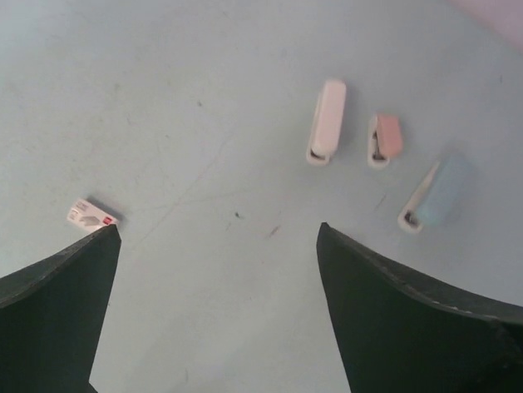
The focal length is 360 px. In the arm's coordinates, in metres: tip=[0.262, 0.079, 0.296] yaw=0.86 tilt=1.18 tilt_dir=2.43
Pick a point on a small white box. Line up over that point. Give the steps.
Small white box: at (86, 217)
Where the gripper would land: (217, 277)
Error right in the picture ≈ -0.152 m
Error up in the picture ≈ 0.067 m
Picture right, in the arm's axes = (cos(yaw), sin(yaw)) = (cos(0.86), sin(0.86)) = (0.652, 0.758)
Picture up, in the arm's axes = (-sin(yaw), cos(yaw)) = (-0.758, 0.652)
Move = error right * picture right + error up * picture up = -0.152 * (0.652, 0.758) + 0.067 * (-0.758, 0.652) = (-0.150, -0.072) m
New position = tip + move = (0.262, 0.079) + (-0.150, -0.072) = (0.112, 0.007) m
Distance to move = sqrt((-0.150)^2 + (-0.072)^2) = 0.166 m
Lined up before moving (within 0.02 m)? 0.166 >= 0.02, so no
